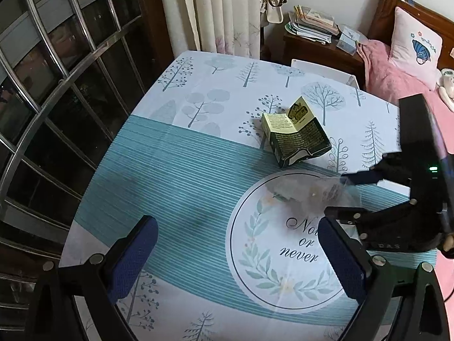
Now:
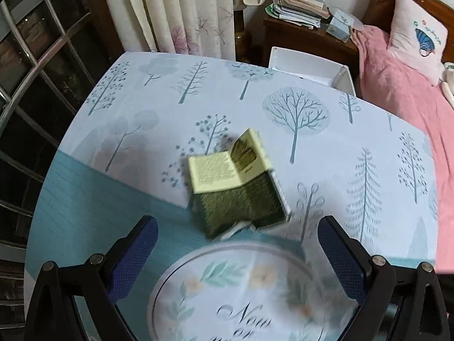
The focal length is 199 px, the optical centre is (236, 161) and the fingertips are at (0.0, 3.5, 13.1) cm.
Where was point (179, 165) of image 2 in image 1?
[251, 123]
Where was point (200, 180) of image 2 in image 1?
[272, 126]
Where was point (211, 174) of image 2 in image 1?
[278, 124]
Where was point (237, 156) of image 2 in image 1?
[293, 114]
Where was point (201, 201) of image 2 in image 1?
[274, 137]
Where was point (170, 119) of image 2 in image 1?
[239, 95]
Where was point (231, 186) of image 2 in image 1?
[291, 132]
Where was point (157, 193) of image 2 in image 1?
[236, 139]
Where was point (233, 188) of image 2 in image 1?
[292, 133]
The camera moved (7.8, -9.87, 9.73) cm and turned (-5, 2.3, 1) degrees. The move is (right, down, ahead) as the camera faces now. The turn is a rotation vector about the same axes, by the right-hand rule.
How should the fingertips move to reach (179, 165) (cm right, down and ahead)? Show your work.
Match in image 1: (251, 123)
Lens distortion: small
Corrected for the turn = (251, 123) rotated by (5, -2.3, -1) degrees = (242, 105)
Parallax in x = 242 - 179 = 63 px
Pixels from centre = 242 - 236 = 6 px
Depth = (focal length * move right - pixels from centre * move ahead) / parallax = (199 * 7.8 - 6 * 9.73) / 63 = (1552.2 - 58.38) / 63 = 1493.82 / 63 = 23.7 cm
Right of the camera ≈ -7.0 cm
Down from the camera ≈ 0.5 cm
Offset = (right, down, depth) - fingertips = (-7.0, 0.5, 23.7) - (0.0, 3.5, 13.1) = (-7.0, -3.0, 10.6) cm
Would closing now pinch that exact spot? no
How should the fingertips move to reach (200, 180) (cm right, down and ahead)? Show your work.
Match in image 1: (272, 126)
Lens distortion: small
Corrected for the turn = (272, 126) rotated by (5, -2.3, -1) degrees = (264, 107)
Parallax in y = 107 - 180 = -73 px
Pixels from centre = 107 - 161 = -54 px
Depth = (focal length * move down - pixels from centre * move ahead) / parallax = (199 * (-9.87) - (-54) * 9.73) / (-73) = (-1964.13 - (-525.42)) / (-73) = -1438.71 / (-73) = 19.7 cm
Right of the camera = (x - centre x) * depth / focal length = (200 - 236) * 19.7 / 199 = -3.6 cm
Down from the camera = (y - centre y) * depth / focal length = (180 - 161) * 19.7 / 199 = 1.9 cm
Offset = (right, down, depth) - fingertips = (-3.6, 1.9, 19.7) - (0.0, 3.5, 13.1) = (-3.6, -1.6, 6.6) cm
Would closing now pinch that exact spot? no
